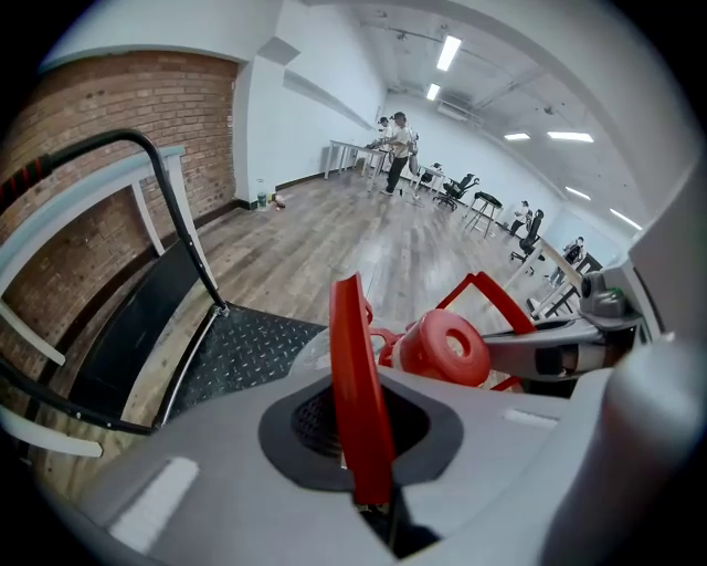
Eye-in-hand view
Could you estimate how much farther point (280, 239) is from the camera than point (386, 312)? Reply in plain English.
The distance from the camera to point (280, 239) exceeds that to point (386, 312) by 0.25 metres.

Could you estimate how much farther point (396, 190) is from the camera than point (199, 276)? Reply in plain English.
The distance from the camera to point (396, 190) exceeds that to point (199, 276) by 3.09 metres.

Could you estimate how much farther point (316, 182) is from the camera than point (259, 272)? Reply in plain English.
The distance from the camera to point (316, 182) exceeds that to point (259, 272) by 1.58 metres.

